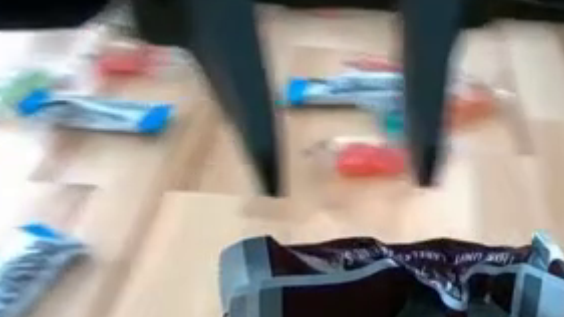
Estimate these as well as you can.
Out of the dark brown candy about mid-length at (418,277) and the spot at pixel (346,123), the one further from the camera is the spot at pixel (346,123).
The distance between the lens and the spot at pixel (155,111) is 0.449 m.
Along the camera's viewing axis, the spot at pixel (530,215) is 0.357 m out.
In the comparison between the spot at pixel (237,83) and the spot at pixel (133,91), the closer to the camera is the spot at pixel (237,83).
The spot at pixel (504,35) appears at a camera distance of 0.551 m.
